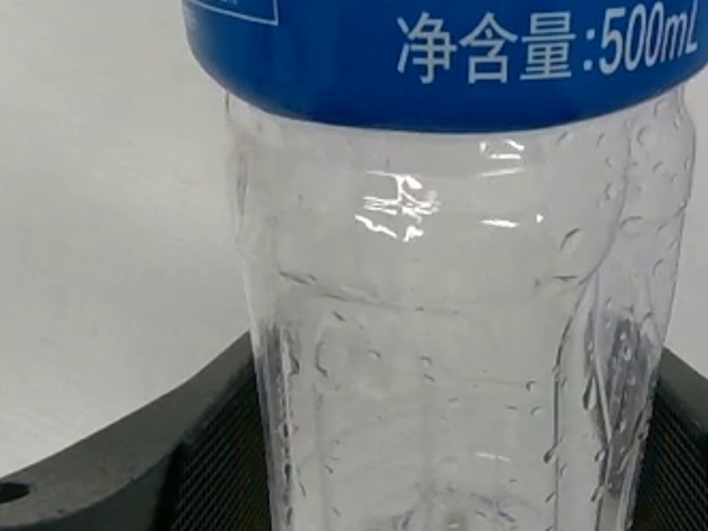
From where the camera stands, is point (86, 46) or point (422, 296) closer? Point (422, 296).
How far is point (319, 63) from where the picture was taken? Answer in meters. Roughly 0.077 metres.
In this picture, how far from the camera is point (381, 317)? Answer in meters. Roughly 0.092 metres.
Depth reading at point (390, 367)? Answer in meters. Roughly 0.094 metres.
Along the viewing direction, how far away is point (439, 80)? Answer in meters. Roughly 0.075 metres.
How far into the scene is point (527, 450), counting from the camera? Answer in meters. Roughly 0.095 metres.
